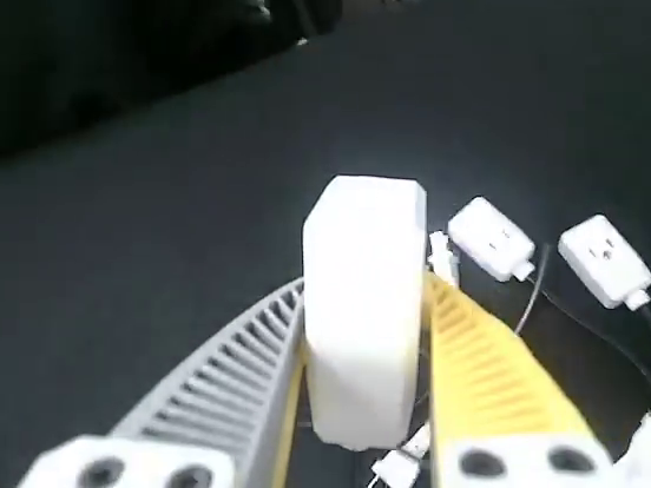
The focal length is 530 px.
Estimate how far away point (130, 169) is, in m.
0.43
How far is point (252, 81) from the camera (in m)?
0.45
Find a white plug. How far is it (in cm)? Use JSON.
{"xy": [596, 251], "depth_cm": 31.4}
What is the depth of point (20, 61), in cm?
42.4
